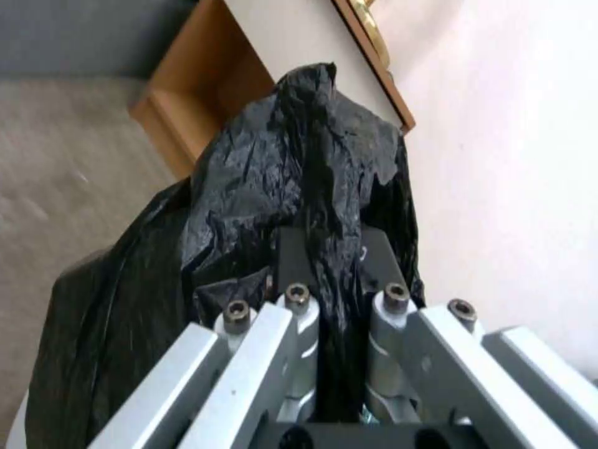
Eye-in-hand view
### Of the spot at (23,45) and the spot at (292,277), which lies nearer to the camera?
the spot at (292,277)

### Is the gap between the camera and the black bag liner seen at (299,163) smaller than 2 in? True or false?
false

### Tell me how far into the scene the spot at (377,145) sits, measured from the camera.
about 6 in

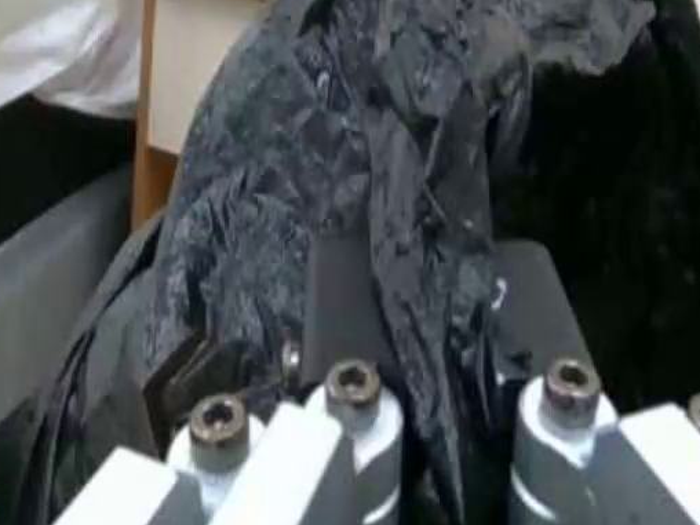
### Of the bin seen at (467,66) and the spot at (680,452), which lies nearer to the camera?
the spot at (680,452)

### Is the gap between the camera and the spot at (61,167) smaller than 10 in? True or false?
false

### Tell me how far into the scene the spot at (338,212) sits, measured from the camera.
about 5 in

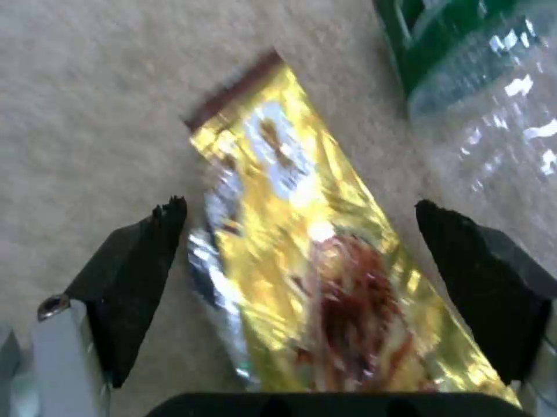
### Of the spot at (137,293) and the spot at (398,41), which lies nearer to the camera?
the spot at (137,293)

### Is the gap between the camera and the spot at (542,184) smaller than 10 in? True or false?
true

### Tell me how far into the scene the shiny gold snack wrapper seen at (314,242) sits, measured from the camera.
about 4 in

